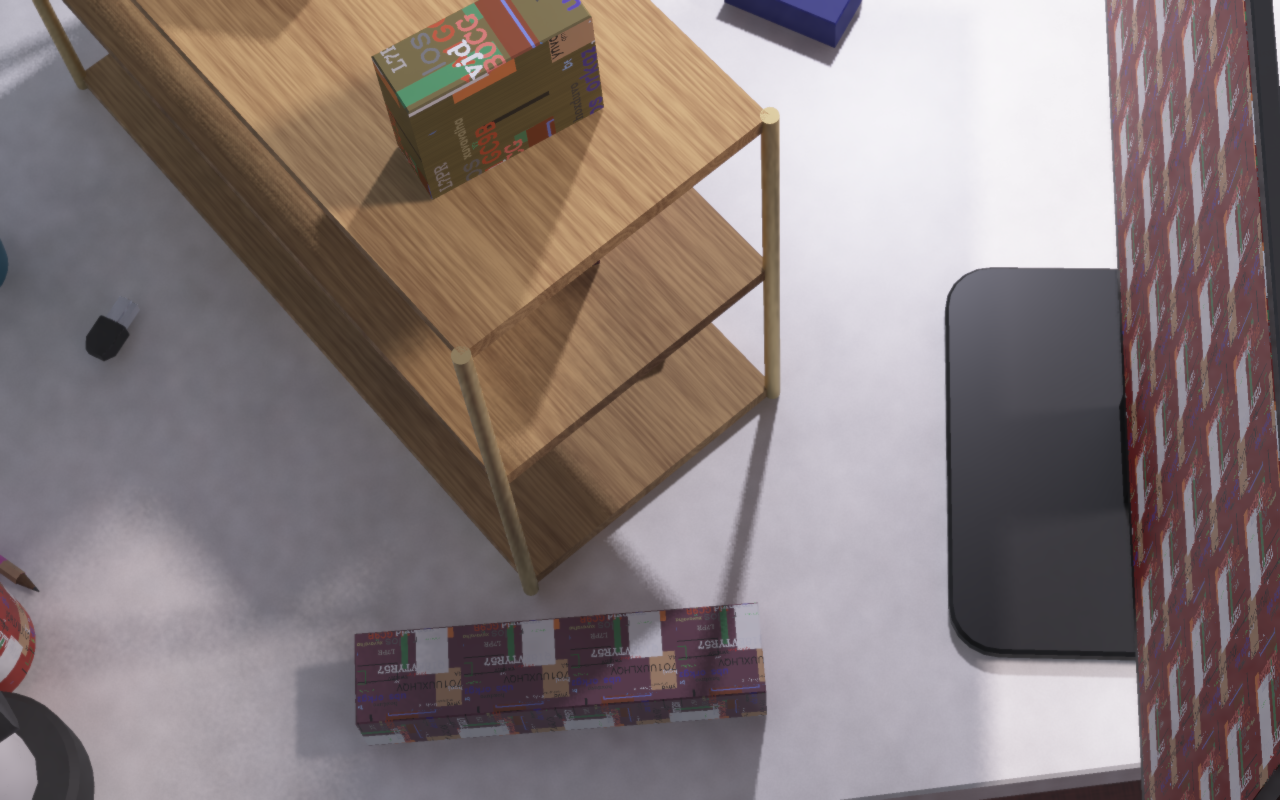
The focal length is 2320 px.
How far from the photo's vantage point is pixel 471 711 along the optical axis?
1.145 meters

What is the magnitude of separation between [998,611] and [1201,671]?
0.277 metres

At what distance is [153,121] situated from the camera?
52.31 inches

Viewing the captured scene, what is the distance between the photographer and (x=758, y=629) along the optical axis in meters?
1.153

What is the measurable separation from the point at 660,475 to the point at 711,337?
85 millimetres

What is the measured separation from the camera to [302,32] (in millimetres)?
1015

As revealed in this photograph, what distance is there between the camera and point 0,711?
1.023 meters

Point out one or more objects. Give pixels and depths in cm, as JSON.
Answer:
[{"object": "box", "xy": [488, 85], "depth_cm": 92.7}]

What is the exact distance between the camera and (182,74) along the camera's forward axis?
3.856 feet

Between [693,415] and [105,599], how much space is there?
32.5 centimetres

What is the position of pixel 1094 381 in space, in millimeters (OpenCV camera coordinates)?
(241, -10, 1230)

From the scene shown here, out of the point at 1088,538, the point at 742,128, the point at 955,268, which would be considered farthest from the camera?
the point at 955,268

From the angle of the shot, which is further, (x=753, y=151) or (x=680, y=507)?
(x=753, y=151)

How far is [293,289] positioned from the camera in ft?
4.198

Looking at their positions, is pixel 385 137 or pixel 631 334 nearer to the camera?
pixel 385 137

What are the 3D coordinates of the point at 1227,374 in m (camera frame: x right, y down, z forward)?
(0.218, -0.009, 0.862)

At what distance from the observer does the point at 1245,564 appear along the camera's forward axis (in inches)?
32.36

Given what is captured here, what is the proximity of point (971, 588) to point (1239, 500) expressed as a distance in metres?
0.361
